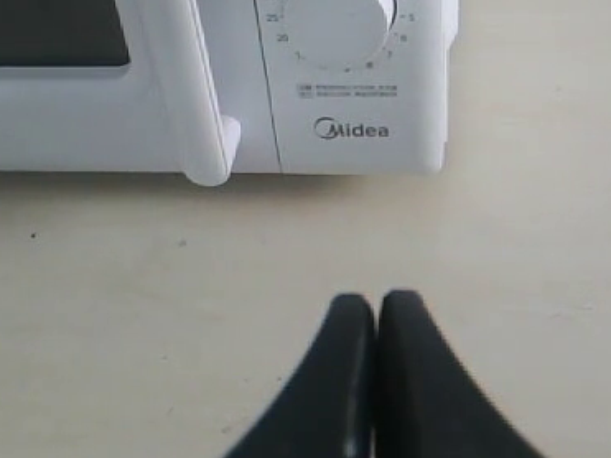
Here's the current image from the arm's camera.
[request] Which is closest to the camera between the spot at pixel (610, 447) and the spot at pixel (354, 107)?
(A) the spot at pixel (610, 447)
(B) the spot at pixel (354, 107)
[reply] A
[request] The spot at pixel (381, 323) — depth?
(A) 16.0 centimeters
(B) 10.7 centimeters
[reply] B
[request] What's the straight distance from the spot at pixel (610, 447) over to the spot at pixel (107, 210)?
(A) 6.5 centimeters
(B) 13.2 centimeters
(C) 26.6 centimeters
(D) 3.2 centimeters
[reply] C
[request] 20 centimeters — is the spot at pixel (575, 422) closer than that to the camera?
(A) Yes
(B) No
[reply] B
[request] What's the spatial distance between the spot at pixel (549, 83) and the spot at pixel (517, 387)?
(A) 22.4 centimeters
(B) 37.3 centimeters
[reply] A
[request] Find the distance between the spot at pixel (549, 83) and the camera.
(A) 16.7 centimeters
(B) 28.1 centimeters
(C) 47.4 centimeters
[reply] C
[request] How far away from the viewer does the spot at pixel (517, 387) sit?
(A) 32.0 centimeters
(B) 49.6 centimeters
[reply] A
